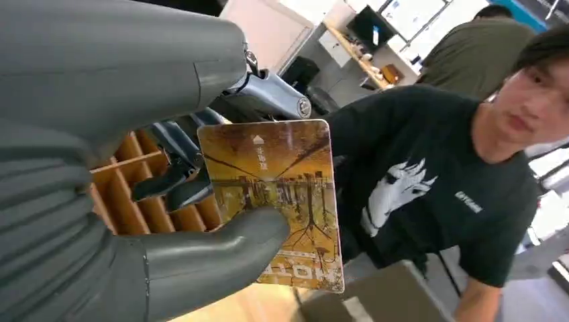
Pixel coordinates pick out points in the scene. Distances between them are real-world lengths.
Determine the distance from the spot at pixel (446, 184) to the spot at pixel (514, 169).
I get 4.8 inches.
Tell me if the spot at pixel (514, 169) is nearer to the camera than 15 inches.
no
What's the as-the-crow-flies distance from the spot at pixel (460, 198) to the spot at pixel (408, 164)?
roughly 4.7 inches
